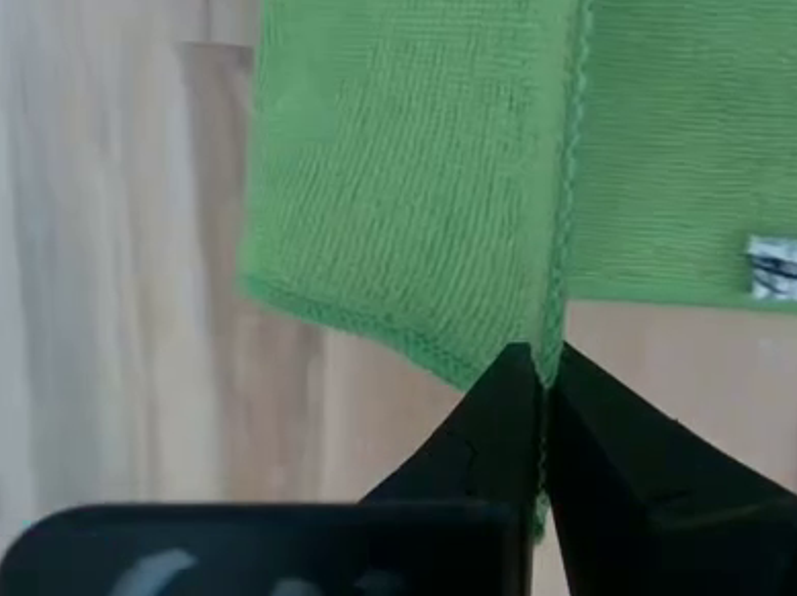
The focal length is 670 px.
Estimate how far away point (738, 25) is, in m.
0.155
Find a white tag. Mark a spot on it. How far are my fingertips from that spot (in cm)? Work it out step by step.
Where the fingertips would meet: at (532, 372), depth ≈ 11.0 cm
White tag: at (789, 267), depth ≈ 16.8 cm
Ahead = object depth - fingertip depth = 16.8 - 11.0 = 5.8 cm
Right of the fingertips ≈ 7.1 cm
Down from the fingertips ≈ -1.6 cm
Straight-line distance = sqrt(ahead^2 + right^2 + down^2) = sqrt(5.8^2 + 7.1^2 + (-1.6)^2) = 9.3 cm
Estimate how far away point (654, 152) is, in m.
0.163
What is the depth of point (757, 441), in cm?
18.7
